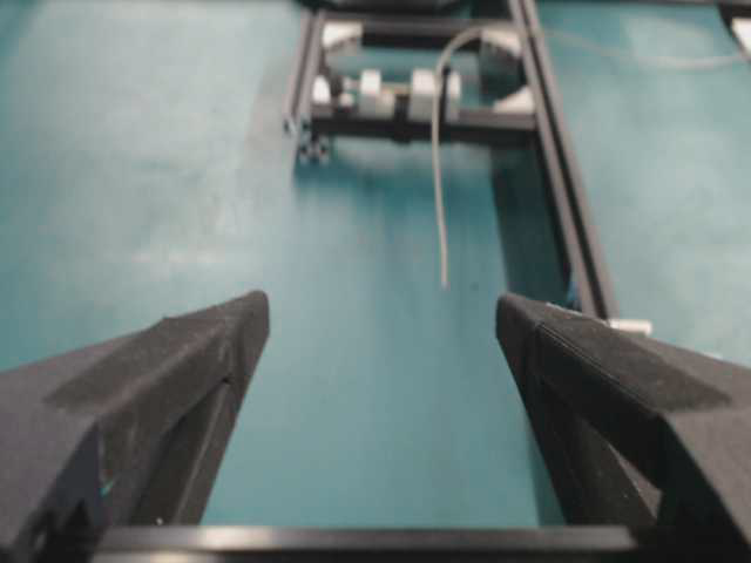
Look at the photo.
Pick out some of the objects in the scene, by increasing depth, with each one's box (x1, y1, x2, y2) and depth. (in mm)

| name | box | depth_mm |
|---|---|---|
| white plastic bracket | [358, 69, 395, 117] | 503 |
| white plastic bracket | [312, 75, 332, 106] | 511 |
| white plastic bracket | [493, 86, 535, 115] | 521 |
| white plastic bracket | [322, 21, 363, 52] | 580 |
| white plastic bracket | [481, 26, 522, 61] | 582 |
| white cable | [431, 26, 486, 289] | 590 |
| white cable | [530, 26, 751, 70] | 626 |

